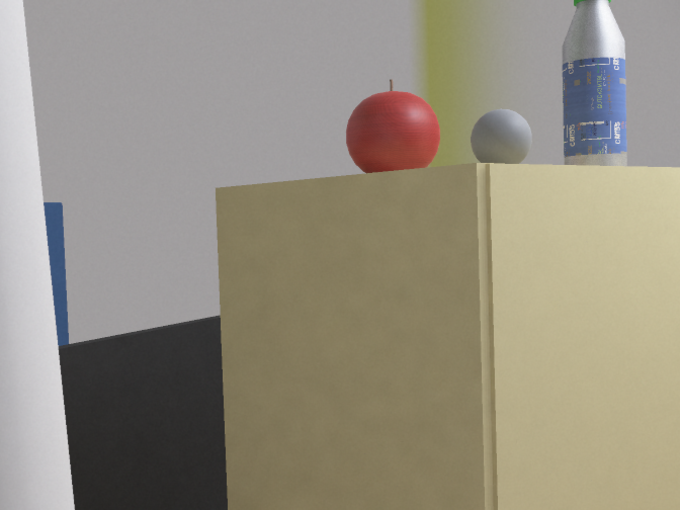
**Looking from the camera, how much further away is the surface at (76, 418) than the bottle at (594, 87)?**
334 mm

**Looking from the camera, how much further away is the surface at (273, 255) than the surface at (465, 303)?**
166 mm

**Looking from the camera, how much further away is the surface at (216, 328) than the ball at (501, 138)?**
681 mm

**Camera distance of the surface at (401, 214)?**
553 mm

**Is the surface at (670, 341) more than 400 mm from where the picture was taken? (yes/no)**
yes

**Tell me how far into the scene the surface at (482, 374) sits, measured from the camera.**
504 mm

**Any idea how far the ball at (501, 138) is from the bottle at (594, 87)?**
157 mm

